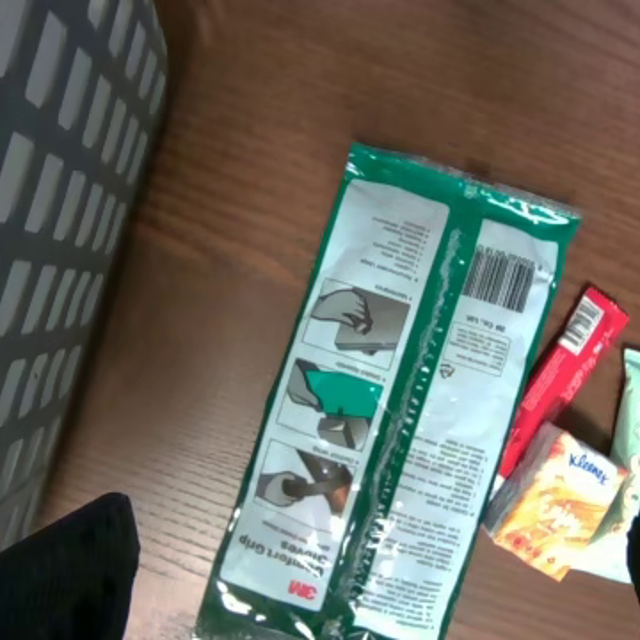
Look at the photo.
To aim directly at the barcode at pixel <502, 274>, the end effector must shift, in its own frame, down.
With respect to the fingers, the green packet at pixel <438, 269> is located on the right.
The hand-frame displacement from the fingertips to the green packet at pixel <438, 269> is 1.3 inches to the right, 1.8 inches down and 9.2 inches forward.
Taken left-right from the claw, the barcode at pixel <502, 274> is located 2.7 inches to the right.
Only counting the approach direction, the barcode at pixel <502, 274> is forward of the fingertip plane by 9.3 inches.
